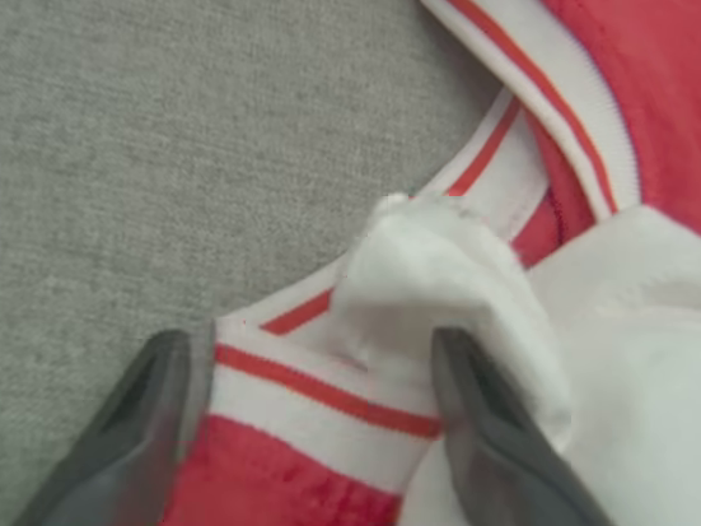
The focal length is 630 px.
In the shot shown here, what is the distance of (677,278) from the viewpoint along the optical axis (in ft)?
0.358

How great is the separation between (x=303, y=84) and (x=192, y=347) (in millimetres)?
67

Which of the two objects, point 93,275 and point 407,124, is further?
point 407,124

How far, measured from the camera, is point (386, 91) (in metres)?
0.149

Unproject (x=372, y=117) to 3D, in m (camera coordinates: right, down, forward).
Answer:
(0.005, -0.033, 0.144)

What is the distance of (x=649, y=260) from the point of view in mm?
110

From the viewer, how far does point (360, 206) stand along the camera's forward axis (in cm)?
13.0

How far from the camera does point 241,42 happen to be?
13.8cm

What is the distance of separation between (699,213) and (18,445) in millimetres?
141

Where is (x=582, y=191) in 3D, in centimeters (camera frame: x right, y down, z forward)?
(4.7, -1.5, 13.5)

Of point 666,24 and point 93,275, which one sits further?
point 666,24

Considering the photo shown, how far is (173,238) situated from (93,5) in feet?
0.181

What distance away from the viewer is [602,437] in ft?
0.298

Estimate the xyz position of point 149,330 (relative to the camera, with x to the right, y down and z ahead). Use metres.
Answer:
(-0.034, 0.011, 0.101)

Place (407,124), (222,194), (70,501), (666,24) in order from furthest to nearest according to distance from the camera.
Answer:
1. (666,24)
2. (407,124)
3. (222,194)
4. (70,501)

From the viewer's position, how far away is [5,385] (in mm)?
88

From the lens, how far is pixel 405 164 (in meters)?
0.141

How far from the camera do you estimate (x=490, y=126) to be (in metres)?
0.156

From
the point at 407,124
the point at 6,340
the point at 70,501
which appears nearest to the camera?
the point at 70,501

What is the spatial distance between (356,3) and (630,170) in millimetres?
77

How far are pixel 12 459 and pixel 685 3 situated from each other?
0.235 m

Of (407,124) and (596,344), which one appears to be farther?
(407,124)
